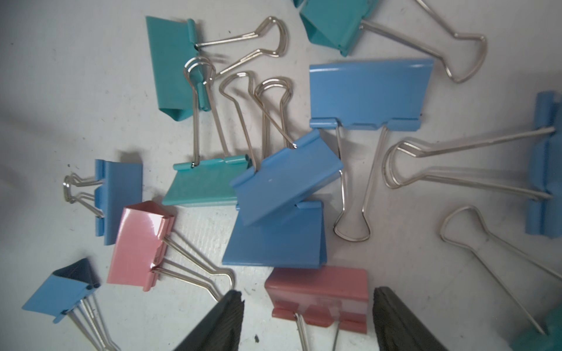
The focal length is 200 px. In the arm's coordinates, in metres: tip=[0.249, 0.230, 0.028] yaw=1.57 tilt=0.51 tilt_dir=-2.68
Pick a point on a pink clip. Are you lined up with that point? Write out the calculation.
Pink clip: at (319, 282)
Going straight down, the gripper lands at: (303, 296)
Error right in the image ≈ 0.008 m
Error up in the image ≈ 0.007 m
Image right, in the arm's axes = (cos(yaw), sin(yaw)) = (cos(1.57), sin(1.57)) = (0.001, 1.000)
Image up, in the arm's axes = (-sin(yaw), cos(yaw)) = (-1.000, 0.001)
Move = error right × image right + error up × image up = 0.008 × (0.001, 1.000) + 0.007 × (-1.000, 0.001) = (-0.007, 0.008) m
Target = tip + move = (0.249, 0.230) + (-0.007, 0.008) = (0.242, 0.238) m
Length of the move = √((-0.007)² + 0.008²) = 0.011 m
Lined up (within 0.02 m)? 0.011 < 0.02, so yes
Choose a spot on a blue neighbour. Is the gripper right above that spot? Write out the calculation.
Blue neighbour: at (274, 240)
Going straight down, the gripper lands at: (303, 296)
Error right in the image ≈ -0.013 m
Error up in the image ≈ 0.025 m
Image right, in the arm's axes = (cos(yaw), sin(yaw)) = (cos(1.57), sin(1.57)) = (0.001, 1.000)
Image up, in the arm's axes = (-sin(yaw), cos(yaw)) = (-1.000, 0.001)
Move = error right × image right + error up × image up = -0.013 × (0.001, 1.000) + 0.025 × (-1.000, 0.001) = (-0.025, -0.013) m
Target = tip + move = (0.249, 0.230) + (-0.025, -0.013) = (0.224, 0.217) m
Length of the move = √((-0.025)² + (-0.013)²) = 0.028 m
Lined up (within 0.02 m)? 0.028 ≥ 0.02, so no
